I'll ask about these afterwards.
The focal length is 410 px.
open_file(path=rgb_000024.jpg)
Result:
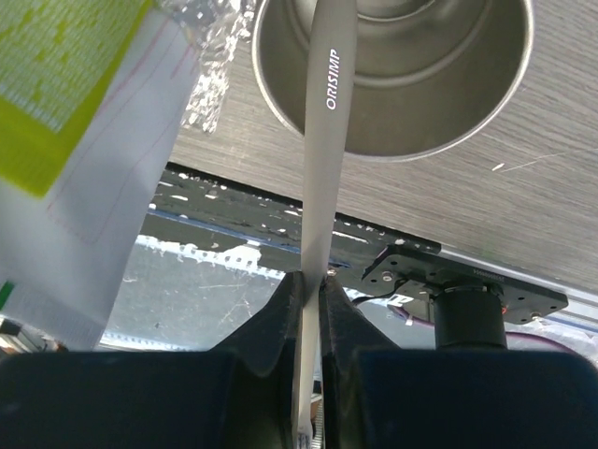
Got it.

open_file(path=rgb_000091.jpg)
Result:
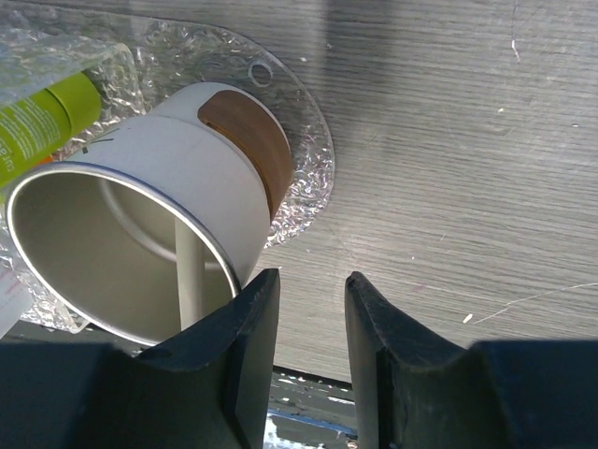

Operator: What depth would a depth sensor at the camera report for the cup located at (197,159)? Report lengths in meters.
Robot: 0.120 m
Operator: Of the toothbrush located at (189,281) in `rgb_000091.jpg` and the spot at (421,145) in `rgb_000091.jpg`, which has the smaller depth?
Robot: the toothbrush located at (189,281) in `rgb_000091.jpg`
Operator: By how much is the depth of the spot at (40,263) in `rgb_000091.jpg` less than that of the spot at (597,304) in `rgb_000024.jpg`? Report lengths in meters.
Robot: 0.263 m
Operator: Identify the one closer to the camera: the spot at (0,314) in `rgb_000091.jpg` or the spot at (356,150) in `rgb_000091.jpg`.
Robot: the spot at (0,314) in `rgb_000091.jpg`
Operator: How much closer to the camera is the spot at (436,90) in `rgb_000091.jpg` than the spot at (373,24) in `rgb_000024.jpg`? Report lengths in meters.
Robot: 0.025 m
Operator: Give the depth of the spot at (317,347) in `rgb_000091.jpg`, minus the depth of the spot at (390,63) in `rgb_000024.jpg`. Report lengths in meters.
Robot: 0.113 m
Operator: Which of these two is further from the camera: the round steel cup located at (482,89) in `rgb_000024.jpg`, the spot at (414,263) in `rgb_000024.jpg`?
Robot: the spot at (414,263) in `rgb_000024.jpg`
